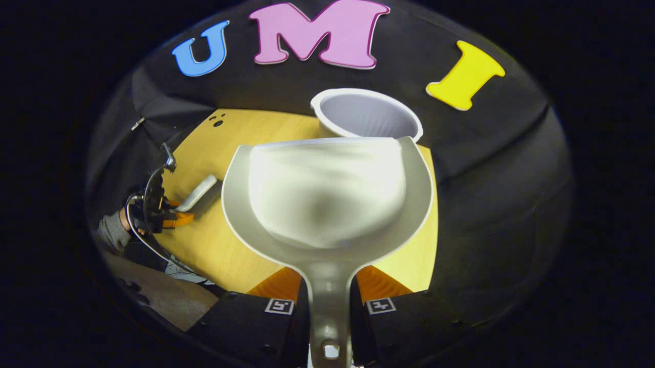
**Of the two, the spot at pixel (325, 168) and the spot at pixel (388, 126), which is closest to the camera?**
The spot at pixel (325, 168).

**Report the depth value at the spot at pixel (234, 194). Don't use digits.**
One hundred fifty-five millimetres.

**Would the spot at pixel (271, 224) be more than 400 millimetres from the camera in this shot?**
No.

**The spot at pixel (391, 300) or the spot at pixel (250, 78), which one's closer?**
The spot at pixel (391, 300).

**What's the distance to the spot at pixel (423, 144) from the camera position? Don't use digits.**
Five hundred twenty-one millimetres.

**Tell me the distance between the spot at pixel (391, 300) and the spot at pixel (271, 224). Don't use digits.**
One hundred forty millimetres.

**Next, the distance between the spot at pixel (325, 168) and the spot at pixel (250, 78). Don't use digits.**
Five hundred thirty millimetres.

